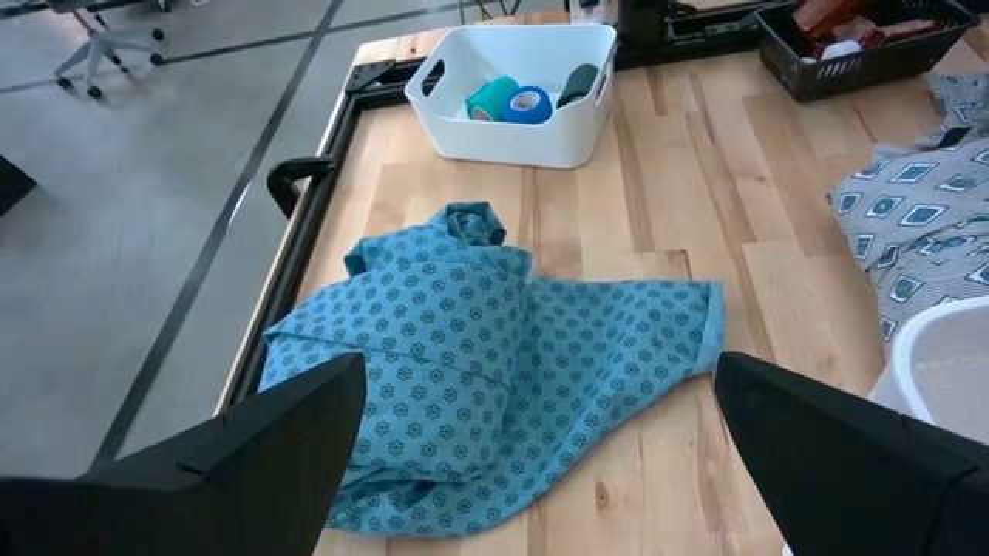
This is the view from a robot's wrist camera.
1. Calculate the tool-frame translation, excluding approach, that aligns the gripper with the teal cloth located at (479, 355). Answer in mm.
It's 23 millimetres left and 102 millimetres down in the gripper's frame.
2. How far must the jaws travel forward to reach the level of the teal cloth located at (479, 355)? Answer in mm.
The teal cloth located at (479, 355): 196 millimetres.
